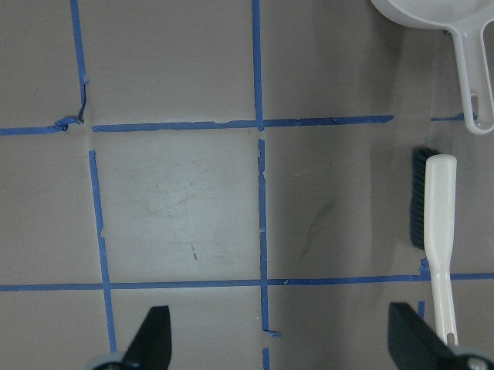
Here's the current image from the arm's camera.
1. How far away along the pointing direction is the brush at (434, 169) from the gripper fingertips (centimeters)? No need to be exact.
30
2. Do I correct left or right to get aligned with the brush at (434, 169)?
right
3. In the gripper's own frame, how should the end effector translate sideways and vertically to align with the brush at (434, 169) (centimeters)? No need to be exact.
right 22, up 5
